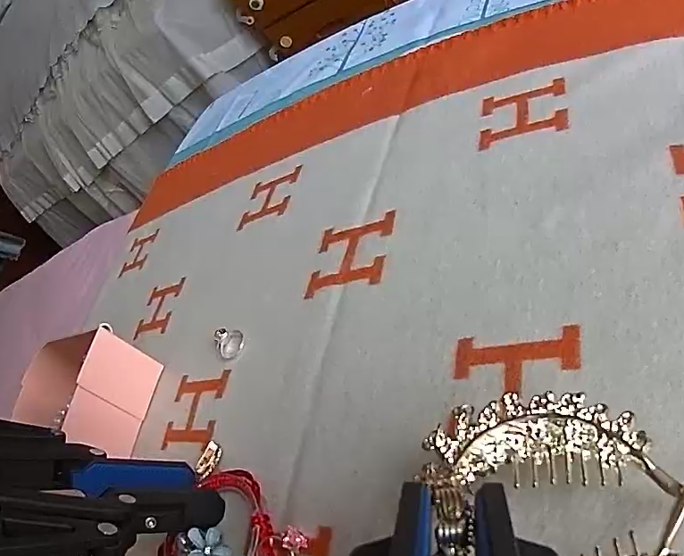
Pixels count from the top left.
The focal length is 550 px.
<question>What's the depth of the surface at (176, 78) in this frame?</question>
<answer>~1.321 meters</answer>
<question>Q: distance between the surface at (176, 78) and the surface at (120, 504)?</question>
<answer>~1.345 meters</answer>
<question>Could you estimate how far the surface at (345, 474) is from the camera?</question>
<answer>~0.188 meters</answer>
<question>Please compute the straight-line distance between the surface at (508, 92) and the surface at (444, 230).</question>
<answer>~0.096 meters</answer>
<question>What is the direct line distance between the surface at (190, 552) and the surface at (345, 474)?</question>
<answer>~0.081 meters</answer>
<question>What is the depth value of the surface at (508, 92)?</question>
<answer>~0.267 meters</answer>
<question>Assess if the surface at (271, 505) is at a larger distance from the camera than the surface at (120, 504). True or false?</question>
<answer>true</answer>
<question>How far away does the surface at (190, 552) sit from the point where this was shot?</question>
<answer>~0.203 meters</answer>
